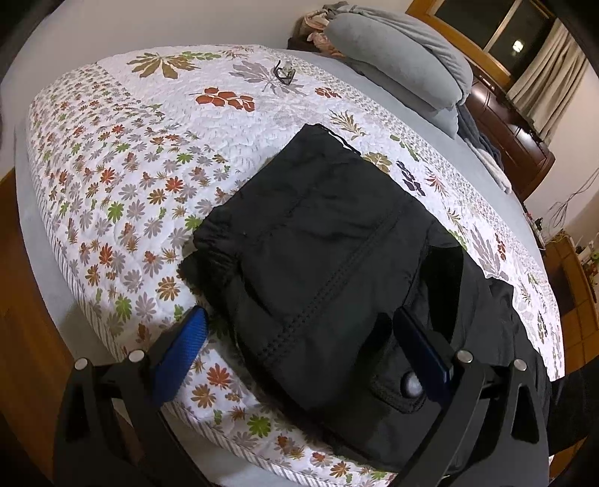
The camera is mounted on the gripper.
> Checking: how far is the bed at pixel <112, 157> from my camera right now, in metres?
approximately 0.122m
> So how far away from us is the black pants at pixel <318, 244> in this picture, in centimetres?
approximately 11.2cm
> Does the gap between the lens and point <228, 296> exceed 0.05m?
yes
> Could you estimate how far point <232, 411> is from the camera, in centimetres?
approximately 9.4cm
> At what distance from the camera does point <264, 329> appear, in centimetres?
approximately 8.6cm
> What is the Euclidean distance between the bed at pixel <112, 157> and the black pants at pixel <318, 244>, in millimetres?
approximately 167mm
